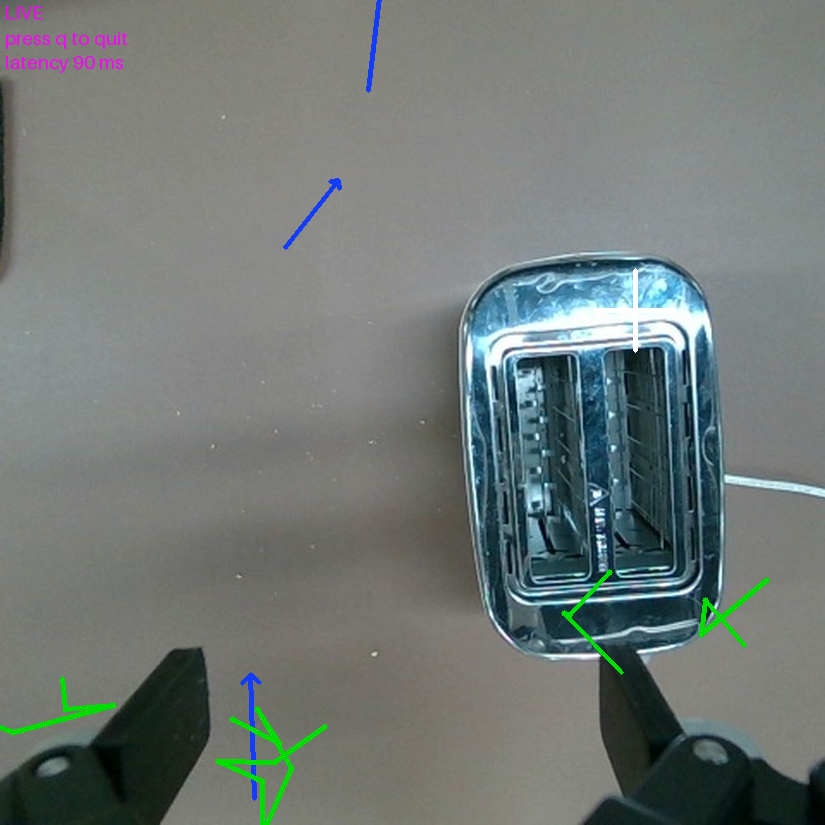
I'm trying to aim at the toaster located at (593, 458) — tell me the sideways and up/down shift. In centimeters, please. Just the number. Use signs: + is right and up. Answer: [10.1, 0.7]
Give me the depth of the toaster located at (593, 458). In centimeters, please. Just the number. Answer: 39.9
